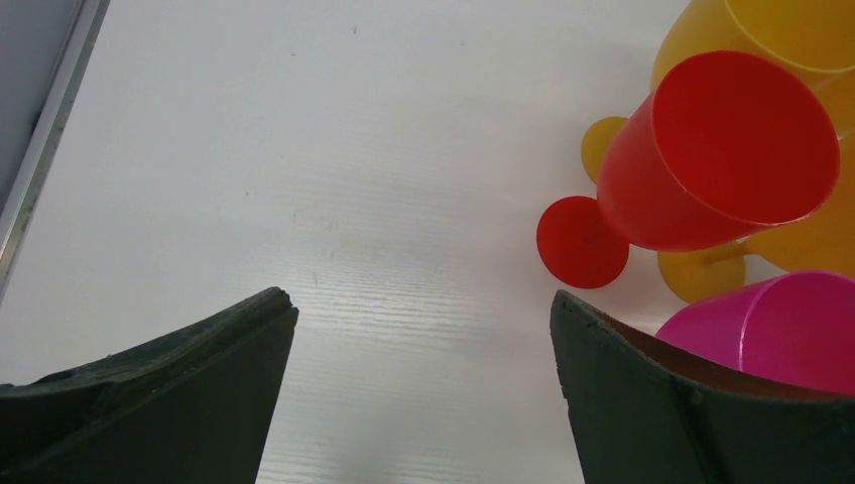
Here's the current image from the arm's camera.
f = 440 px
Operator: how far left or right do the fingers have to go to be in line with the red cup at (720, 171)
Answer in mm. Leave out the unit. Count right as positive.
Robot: 148
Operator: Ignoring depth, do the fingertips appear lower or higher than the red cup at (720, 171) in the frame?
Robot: lower
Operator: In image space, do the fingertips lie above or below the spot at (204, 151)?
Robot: below
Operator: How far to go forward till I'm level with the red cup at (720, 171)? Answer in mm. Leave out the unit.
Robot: 87
